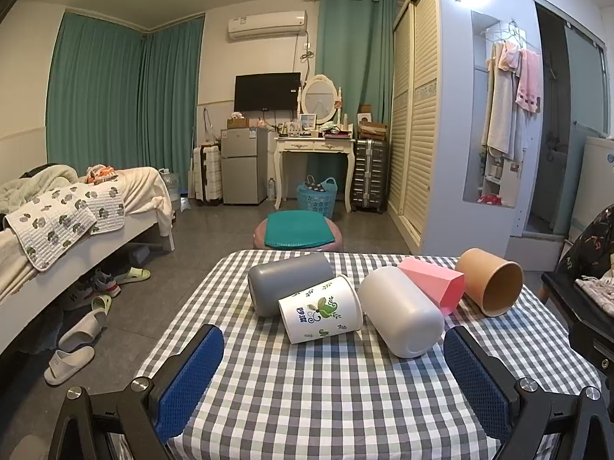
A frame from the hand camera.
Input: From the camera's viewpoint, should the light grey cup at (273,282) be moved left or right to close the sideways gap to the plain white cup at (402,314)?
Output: right
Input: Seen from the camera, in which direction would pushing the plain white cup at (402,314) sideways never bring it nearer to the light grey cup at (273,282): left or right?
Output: right
